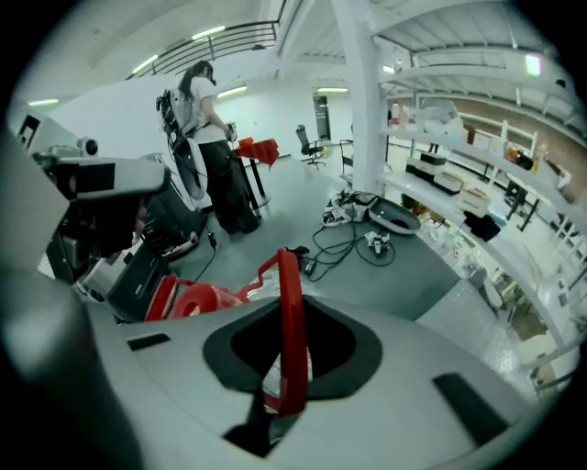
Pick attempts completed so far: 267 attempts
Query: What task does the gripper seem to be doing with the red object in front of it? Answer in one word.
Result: Grasping
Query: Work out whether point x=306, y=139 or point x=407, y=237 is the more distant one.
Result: point x=306, y=139
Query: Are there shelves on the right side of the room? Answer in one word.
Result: Yes
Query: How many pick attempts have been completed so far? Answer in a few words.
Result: 267 attempts
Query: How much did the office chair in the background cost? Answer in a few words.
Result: Can't tell from the photo.
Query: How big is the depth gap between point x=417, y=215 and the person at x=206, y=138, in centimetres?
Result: 38.5
